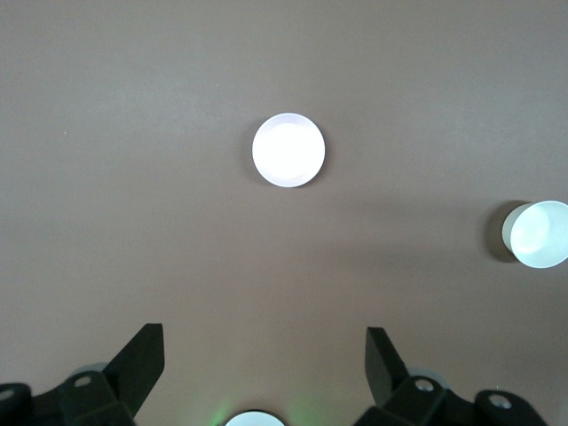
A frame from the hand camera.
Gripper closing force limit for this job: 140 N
[request] Who's closer to the camera, pixel (84,363) or pixel (294,67)?
[reply] pixel (294,67)
[request] Range to the white bowl @ (536,233) in cm? Number only.
[reply] 60
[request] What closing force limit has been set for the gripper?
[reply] 140 N
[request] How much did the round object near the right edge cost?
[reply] The photo can't tell me that.
[request] Compute the depth of pixel (465,63) in camera coordinates. [cm] Number only.
[reply] 58
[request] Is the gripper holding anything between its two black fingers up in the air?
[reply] No, it isn't.
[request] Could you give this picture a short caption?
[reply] Robot gripper above pale round objects
[request] Need depth of the point @ (289,150) from the camera. [cm] Number only.
[reply] 61
